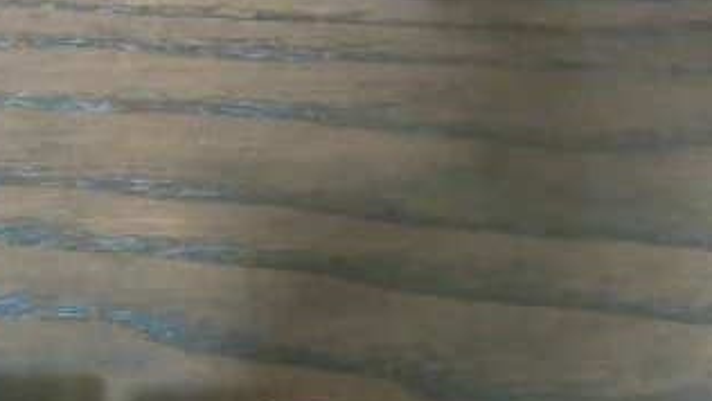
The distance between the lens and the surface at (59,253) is 5.3in.
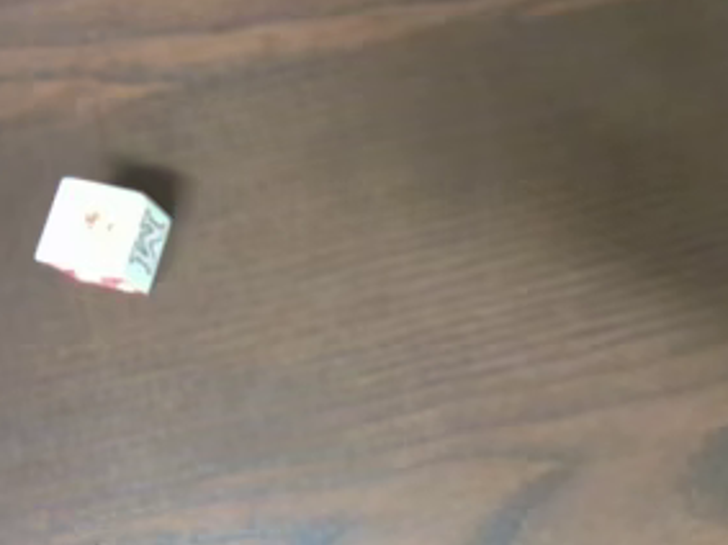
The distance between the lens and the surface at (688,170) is 12.6in.
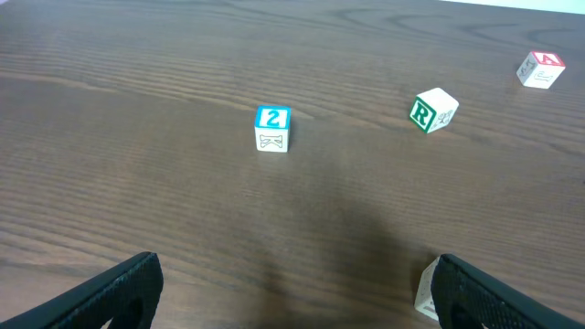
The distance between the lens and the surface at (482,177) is 10.6in.
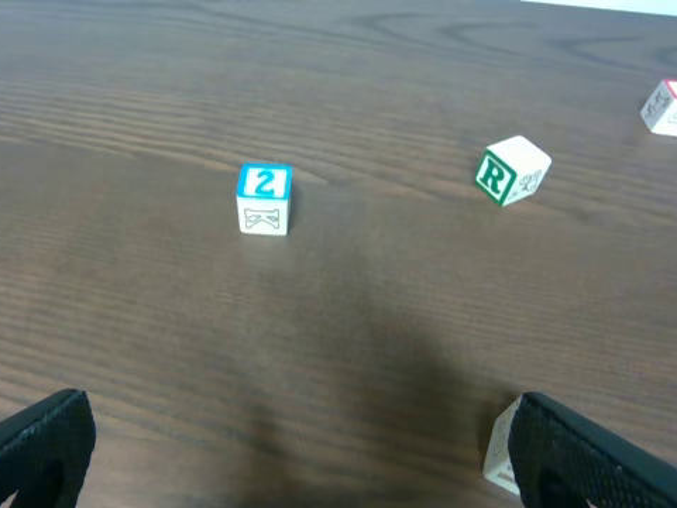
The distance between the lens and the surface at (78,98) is 13.6in.
